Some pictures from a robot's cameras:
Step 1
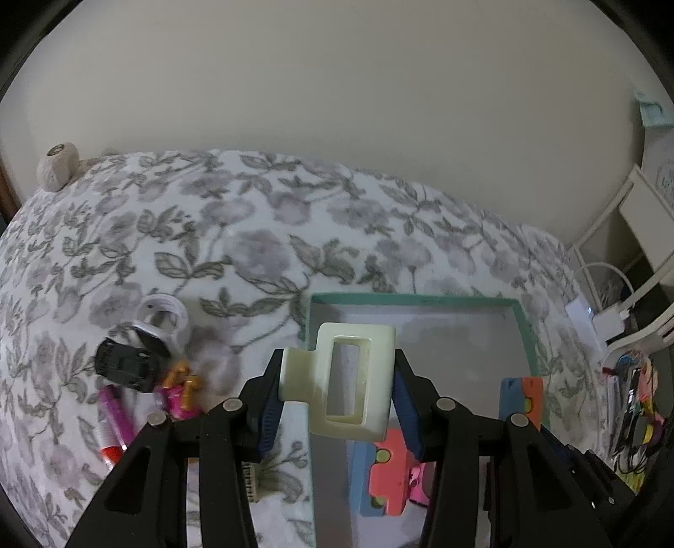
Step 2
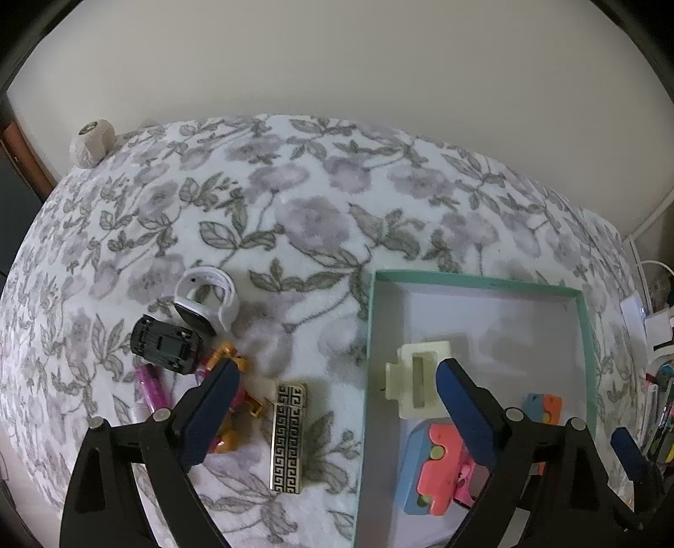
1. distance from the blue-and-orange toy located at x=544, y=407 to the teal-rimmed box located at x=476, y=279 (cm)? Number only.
12.5
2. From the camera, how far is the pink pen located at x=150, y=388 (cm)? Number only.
15.9
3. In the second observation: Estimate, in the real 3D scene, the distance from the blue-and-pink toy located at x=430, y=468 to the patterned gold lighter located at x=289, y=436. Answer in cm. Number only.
9.6
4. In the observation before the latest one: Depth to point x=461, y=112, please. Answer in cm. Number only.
28.1
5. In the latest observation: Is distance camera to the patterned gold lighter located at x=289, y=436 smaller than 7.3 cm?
no
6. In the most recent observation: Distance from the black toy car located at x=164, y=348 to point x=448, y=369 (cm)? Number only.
18.5
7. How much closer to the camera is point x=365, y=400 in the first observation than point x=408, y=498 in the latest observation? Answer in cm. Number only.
2.8
